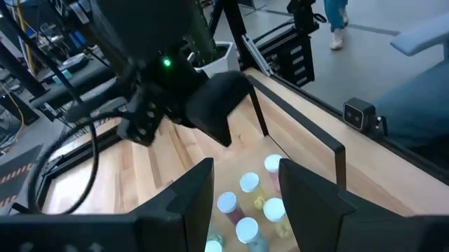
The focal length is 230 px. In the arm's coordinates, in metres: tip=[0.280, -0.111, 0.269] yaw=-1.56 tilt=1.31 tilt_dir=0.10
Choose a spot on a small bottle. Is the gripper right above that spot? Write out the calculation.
Small bottle: pixel (273, 207)
Spot straight below the gripper: below the picture
Offset right in the picture ≈ -0.008 m
Offset up in the picture ≈ 0.081 m
Picture right, in the arm's axes = (cos(yaw), sin(yaw)) = (cos(-1.56), sin(-1.56)) = (0.011, -1.000)
Picture up, in the arm's axes = (-sin(yaw), cos(yaw)) = (1.000, 0.011)
Move = offset right × picture right + offset up × picture up = -0.008 × (0.011, -1.000) + 0.081 × (1.000, 0.011) = (0.081, 0.009) m
Goal = tip + move = (0.280, -0.111) + (0.081, 0.009) = (0.361, -0.102) m
Distance to move = √(0.081² + 0.009²) = 0.081 m
Lined up (within 0.02 m)? 0.081 ≥ 0.02, so no
